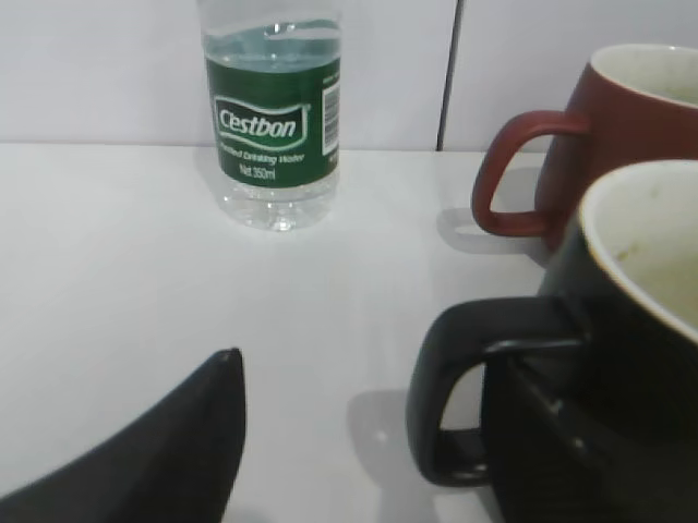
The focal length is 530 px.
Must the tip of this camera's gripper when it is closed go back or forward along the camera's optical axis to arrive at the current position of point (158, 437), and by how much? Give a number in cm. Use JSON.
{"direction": "back", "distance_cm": 3.8}

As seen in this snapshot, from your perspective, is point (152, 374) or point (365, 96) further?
point (365, 96)

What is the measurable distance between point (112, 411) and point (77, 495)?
0.111 m

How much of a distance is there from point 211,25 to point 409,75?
129mm

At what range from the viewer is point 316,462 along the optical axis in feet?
0.511

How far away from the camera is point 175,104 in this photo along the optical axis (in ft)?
1.009

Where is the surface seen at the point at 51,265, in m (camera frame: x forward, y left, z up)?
(0.225, 0.124, -0.010)

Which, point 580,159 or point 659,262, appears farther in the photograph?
point 580,159

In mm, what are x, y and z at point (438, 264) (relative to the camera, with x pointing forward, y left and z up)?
(235, -39, -10)

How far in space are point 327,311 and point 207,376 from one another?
0.354ft

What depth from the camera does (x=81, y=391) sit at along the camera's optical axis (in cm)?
17.3

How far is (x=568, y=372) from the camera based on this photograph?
0.106m

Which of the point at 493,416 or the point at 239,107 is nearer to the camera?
the point at 493,416

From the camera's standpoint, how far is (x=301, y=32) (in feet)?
0.682

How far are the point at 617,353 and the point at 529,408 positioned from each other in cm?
2.1

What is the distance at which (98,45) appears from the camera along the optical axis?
287mm

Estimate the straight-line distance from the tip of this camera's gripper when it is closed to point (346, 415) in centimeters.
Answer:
5.3

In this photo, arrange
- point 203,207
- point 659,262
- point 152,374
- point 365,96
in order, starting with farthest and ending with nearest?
point 365,96 > point 203,207 > point 152,374 > point 659,262

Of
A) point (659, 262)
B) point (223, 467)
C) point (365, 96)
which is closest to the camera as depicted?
point (223, 467)

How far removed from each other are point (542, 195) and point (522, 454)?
0.554 feet

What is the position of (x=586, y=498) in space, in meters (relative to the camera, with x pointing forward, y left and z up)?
(0.070, -0.030, -0.033)

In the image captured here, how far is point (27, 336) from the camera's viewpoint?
192 mm

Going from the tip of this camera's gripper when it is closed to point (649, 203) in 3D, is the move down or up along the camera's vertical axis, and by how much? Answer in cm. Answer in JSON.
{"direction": "up", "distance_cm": 4.5}

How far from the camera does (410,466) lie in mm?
156

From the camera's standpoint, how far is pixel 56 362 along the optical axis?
18.3cm

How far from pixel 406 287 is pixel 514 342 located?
11.5cm

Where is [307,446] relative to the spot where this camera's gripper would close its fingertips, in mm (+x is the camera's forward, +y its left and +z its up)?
(40, 15, -26)
